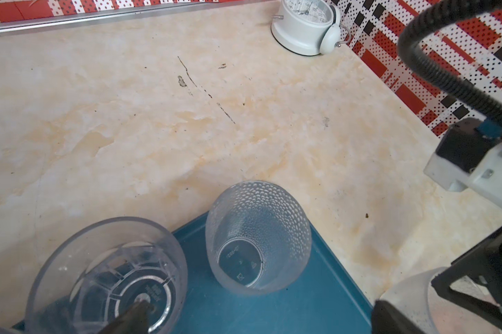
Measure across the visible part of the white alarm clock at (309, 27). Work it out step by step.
Physical span ≈ 11.1 cm
Edges: (298, 53), (322, 0)
Span in the image = √((322 - 298)² + (53 - 0)²) = 58 px
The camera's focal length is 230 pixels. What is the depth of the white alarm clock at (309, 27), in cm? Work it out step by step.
Depth = focal length × physical span / span in the image = 230 × 11.1 / 58 = 44.0 cm
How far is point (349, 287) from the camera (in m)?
0.270
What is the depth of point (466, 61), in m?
0.430
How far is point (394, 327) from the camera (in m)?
0.080
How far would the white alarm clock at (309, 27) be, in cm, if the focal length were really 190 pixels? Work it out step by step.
Depth = focal length × physical span / span in the image = 190 × 11.1 / 58 = 36.4 cm
